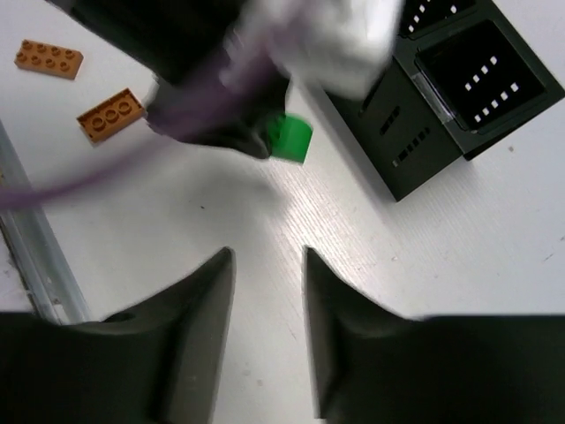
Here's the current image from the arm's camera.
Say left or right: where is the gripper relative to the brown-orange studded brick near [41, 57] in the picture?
right
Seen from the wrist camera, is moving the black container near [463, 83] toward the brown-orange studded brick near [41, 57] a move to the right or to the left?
left
